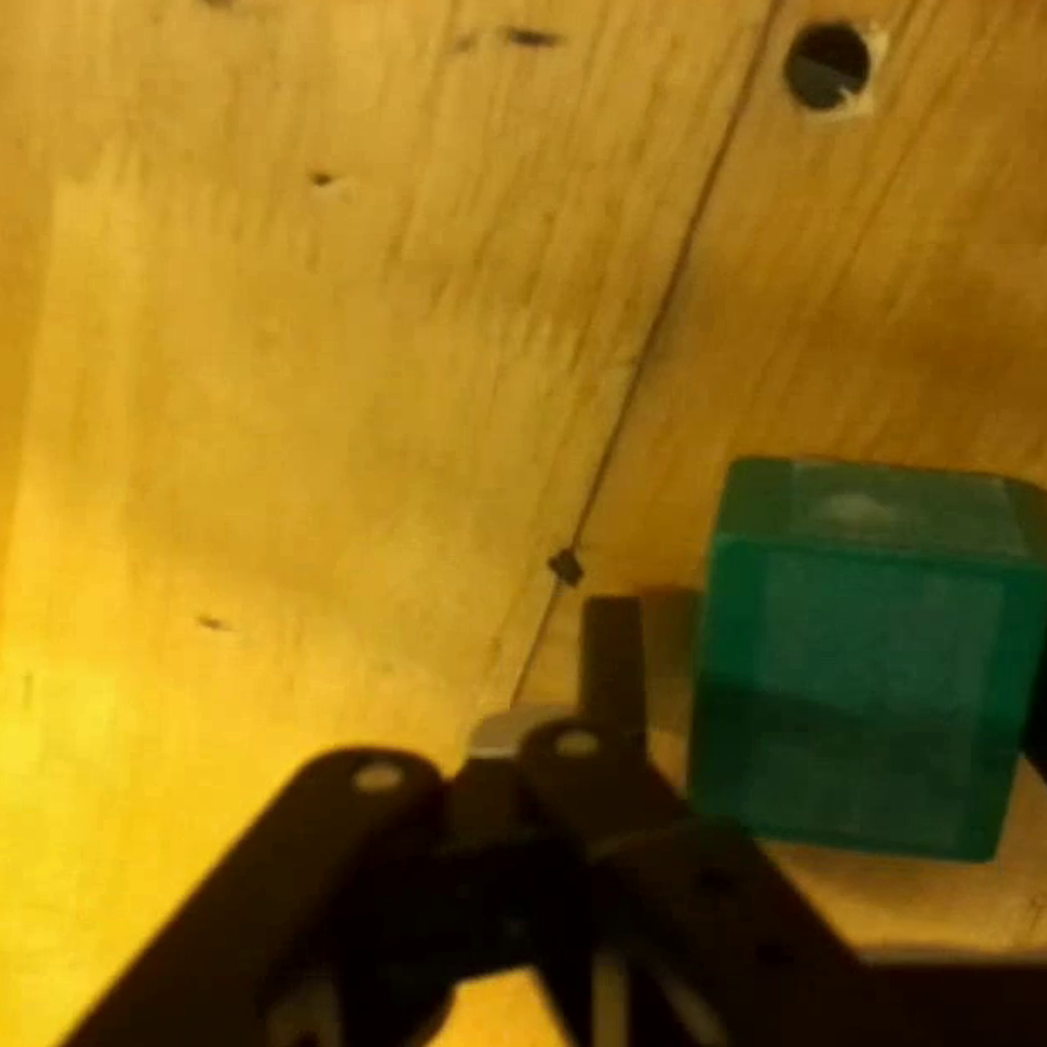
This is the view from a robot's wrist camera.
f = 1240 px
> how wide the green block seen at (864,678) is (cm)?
About 3.8 cm, judging by the image.
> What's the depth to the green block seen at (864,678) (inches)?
Estimated at 5.6 in.
